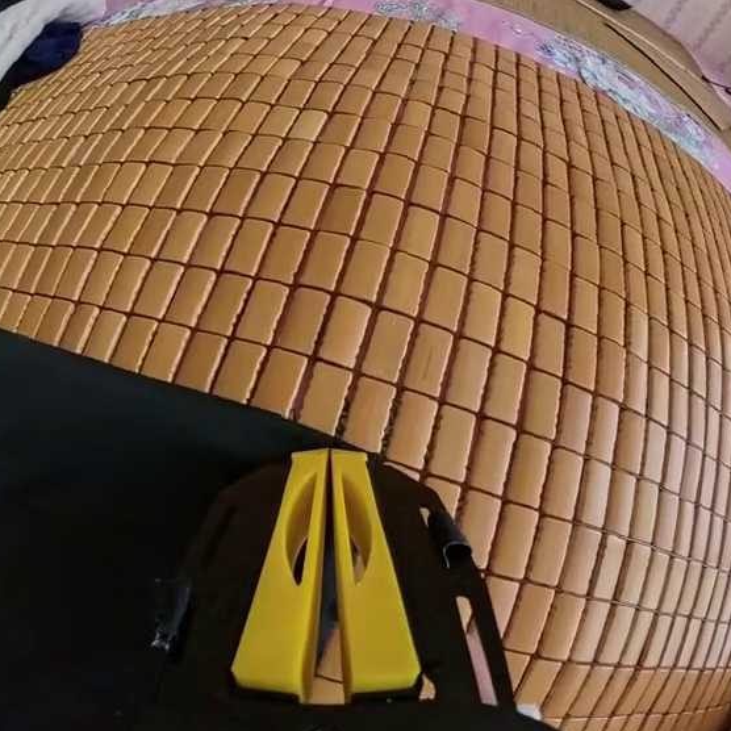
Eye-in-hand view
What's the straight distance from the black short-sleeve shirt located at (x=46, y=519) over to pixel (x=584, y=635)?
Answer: about 28.4 centimeters
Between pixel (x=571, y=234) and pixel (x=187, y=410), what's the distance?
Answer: about 24.1 centimeters
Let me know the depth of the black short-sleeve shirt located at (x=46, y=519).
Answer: about 12.6 centimeters
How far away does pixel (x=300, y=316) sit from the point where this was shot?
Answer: about 17.3 centimeters
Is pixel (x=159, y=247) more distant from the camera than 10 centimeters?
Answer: yes
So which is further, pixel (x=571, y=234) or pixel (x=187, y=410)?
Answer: pixel (x=571, y=234)
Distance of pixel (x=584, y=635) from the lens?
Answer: about 13.7 centimeters
